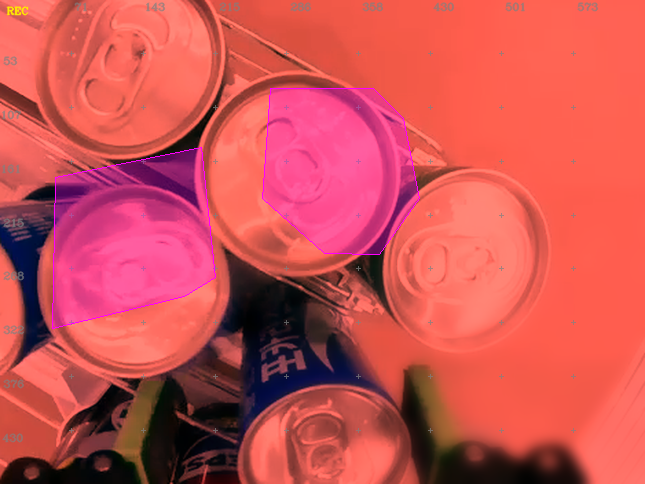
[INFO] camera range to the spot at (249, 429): 13.3 cm
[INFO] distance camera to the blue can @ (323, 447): 13.5 cm
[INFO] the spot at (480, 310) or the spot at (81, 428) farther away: the spot at (81, 428)
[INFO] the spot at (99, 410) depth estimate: 19.5 cm
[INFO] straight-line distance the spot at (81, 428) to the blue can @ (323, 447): 11.3 cm
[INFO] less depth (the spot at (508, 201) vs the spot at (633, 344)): the spot at (508, 201)
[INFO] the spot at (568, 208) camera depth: 29.3 cm
